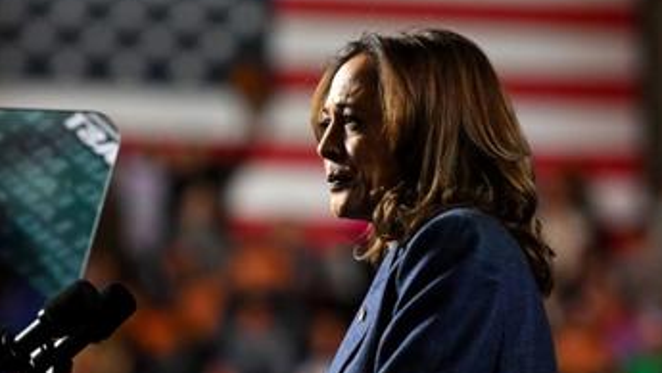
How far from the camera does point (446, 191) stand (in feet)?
19.2

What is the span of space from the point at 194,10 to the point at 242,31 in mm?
390

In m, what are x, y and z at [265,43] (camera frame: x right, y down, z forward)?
(-0.45, -0.99, 34.84)

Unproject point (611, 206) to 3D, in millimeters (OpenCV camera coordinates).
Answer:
(1953, 141, 34961)

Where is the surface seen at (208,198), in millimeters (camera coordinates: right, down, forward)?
(-709, 72, 28936)

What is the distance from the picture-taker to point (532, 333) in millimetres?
5817

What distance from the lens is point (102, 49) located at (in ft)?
114

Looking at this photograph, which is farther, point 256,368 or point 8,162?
point 256,368

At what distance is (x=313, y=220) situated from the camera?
34.0 m

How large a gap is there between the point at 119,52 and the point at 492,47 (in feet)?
8.47

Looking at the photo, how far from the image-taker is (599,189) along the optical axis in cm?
3484

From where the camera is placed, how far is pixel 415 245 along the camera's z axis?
19.0 ft

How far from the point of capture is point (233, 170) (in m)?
33.6

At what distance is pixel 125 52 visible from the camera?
34826 mm

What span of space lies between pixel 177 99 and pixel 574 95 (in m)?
2.76

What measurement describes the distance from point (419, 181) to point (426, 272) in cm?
19

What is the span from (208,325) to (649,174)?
519 inches

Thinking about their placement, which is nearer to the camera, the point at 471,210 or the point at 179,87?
the point at 471,210

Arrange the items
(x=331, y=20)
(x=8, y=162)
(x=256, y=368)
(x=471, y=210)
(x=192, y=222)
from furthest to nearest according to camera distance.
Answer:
(x=331, y=20)
(x=192, y=222)
(x=256, y=368)
(x=8, y=162)
(x=471, y=210)

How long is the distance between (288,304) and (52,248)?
61.0 feet

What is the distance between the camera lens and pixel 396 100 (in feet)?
19.1

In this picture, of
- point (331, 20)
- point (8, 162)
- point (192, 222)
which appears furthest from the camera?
point (331, 20)
